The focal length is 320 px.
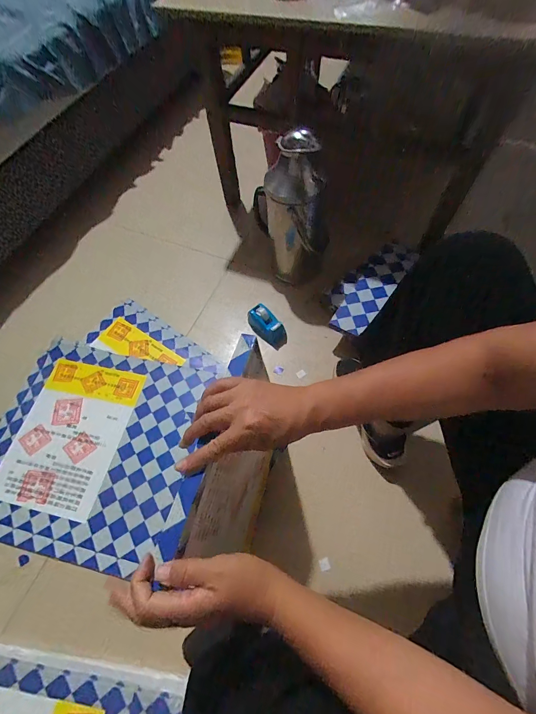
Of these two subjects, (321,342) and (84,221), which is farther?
(84,221)

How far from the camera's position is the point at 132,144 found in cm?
116.3

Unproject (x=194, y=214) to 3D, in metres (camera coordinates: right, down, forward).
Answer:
(-0.275, -0.537, 1.213)

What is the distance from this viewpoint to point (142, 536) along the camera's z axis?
0.69 meters

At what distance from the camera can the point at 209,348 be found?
0.90 metres

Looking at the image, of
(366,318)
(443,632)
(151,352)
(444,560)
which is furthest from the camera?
(151,352)

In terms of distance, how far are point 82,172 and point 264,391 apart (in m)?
1.30

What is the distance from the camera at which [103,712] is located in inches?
21.92

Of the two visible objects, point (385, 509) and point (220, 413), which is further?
point (385, 509)

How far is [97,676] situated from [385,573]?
56.1 cm

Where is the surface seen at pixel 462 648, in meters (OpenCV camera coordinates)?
(0.324, 0.487, 0.540)

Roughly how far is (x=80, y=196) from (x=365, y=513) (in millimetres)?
1468

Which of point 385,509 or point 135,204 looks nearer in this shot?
point 385,509

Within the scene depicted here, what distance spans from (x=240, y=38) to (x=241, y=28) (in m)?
0.07

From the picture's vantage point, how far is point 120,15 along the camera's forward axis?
107.7cm

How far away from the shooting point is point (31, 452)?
2.590 ft

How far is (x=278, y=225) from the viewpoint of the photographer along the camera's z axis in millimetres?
883

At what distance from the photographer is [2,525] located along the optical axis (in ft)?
2.35

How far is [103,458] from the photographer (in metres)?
0.78

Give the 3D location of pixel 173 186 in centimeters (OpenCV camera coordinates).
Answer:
(-33.7, -60.8, 115.5)

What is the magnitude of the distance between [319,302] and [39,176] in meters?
1.14

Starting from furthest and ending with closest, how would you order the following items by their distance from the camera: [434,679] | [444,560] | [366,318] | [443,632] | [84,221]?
[84,221] → [366,318] → [444,560] → [443,632] → [434,679]

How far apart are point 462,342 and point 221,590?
0.35 meters
